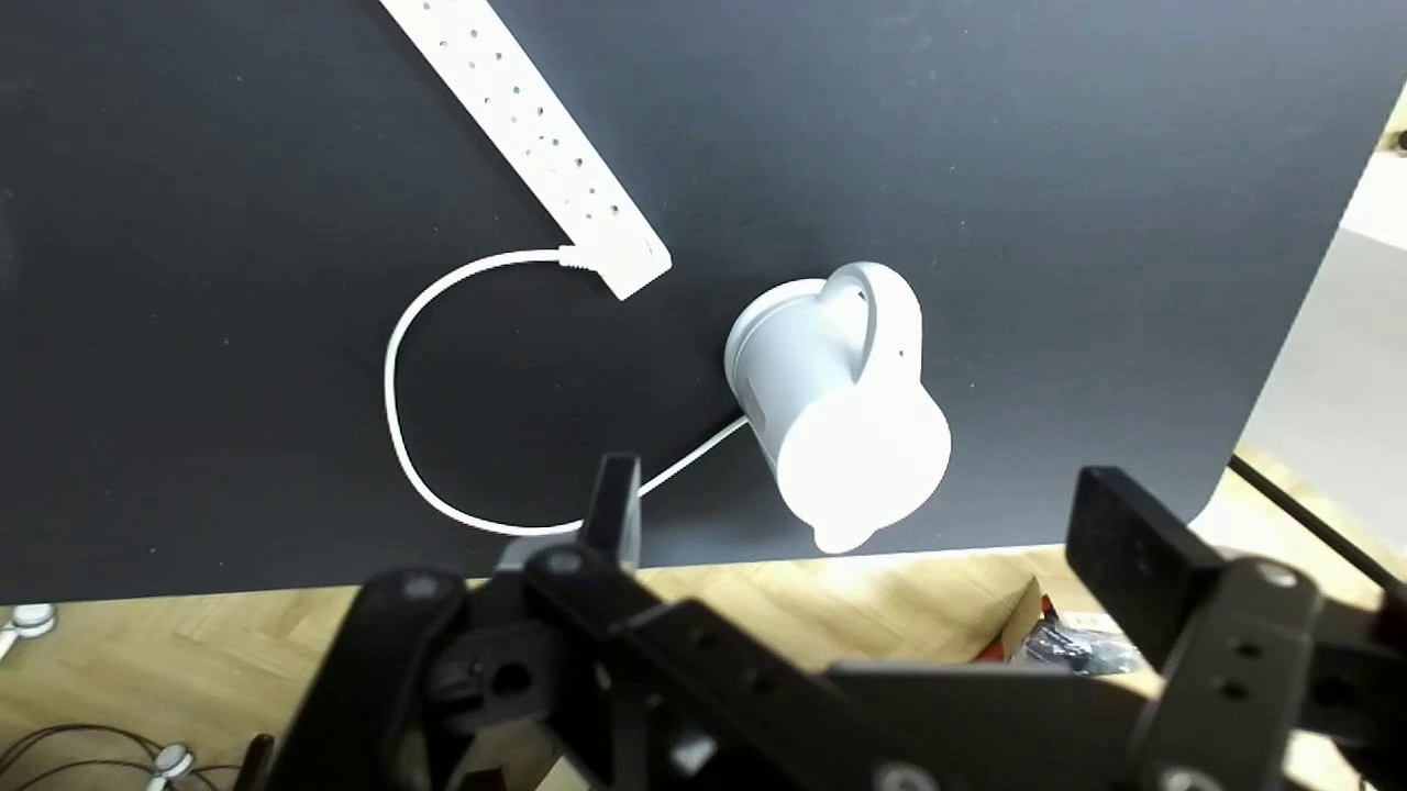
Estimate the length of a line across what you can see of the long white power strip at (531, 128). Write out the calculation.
Actual size ~ 5.4 cm
Edge pixels: (501, 153), (562, 105)
Apparent size = sqrt((562 - 501)**2 + (153 - 105)**2) = 78 px
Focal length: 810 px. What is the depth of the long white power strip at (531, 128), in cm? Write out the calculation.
Depth = focal length * actual size / apparent size = 810 * 5.4 / 78 = 56.1 cm
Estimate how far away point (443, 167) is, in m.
0.58
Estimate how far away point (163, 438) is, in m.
0.65
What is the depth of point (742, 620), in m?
1.90
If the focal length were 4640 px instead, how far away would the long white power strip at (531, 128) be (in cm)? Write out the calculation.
Depth = focal length * actual size / apparent size = 4640 * 5.4 / 78 = 321.2 cm
